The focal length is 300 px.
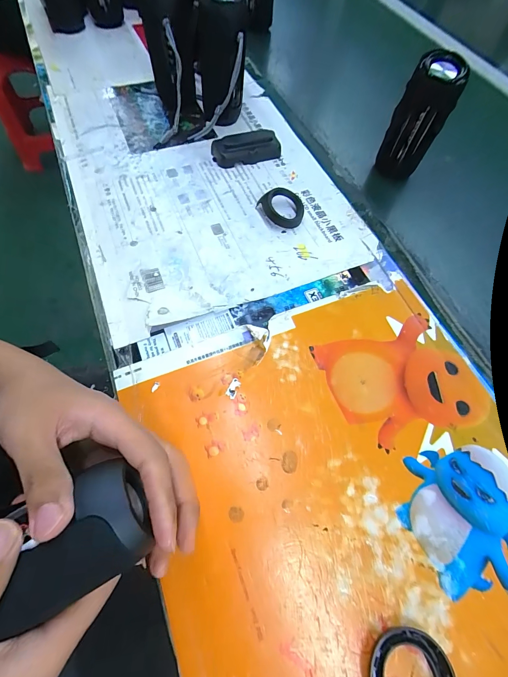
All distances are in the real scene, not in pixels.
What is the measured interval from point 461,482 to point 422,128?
450 mm

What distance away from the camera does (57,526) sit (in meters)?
0.157

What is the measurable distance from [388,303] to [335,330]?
0.269 ft

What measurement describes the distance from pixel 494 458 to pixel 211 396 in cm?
28.9

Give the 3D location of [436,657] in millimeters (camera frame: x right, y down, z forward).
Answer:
(138, 241, 224)

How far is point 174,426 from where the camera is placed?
11.47 inches

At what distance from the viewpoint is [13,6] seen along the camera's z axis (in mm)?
974

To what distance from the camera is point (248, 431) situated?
29.5cm

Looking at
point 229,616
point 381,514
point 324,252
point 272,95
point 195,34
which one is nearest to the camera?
point 229,616

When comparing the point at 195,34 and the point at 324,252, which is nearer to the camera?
the point at 324,252

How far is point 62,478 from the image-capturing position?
0.174 meters

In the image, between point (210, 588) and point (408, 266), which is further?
point (408, 266)

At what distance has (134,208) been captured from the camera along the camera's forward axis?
419mm

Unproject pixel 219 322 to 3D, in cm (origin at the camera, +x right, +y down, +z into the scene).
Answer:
(-4.0, -1.8, 34.7)

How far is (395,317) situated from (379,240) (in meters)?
0.122

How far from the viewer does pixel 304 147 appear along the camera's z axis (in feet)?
1.630

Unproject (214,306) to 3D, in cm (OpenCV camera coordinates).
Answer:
(-4.7, -3.8, 35.5)

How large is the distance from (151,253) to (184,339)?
13.2 centimetres

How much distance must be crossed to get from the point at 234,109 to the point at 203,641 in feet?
2.196

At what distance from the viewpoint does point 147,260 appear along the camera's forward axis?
14.90 inches

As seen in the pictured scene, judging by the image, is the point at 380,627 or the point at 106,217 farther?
the point at 106,217

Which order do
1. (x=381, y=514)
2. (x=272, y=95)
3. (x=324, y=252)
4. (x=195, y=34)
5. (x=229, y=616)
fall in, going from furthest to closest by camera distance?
(x=272, y=95)
(x=195, y=34)
(x=324, y=252)
(x=381, y=514)
(x=229, y=616)

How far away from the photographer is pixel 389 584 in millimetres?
248
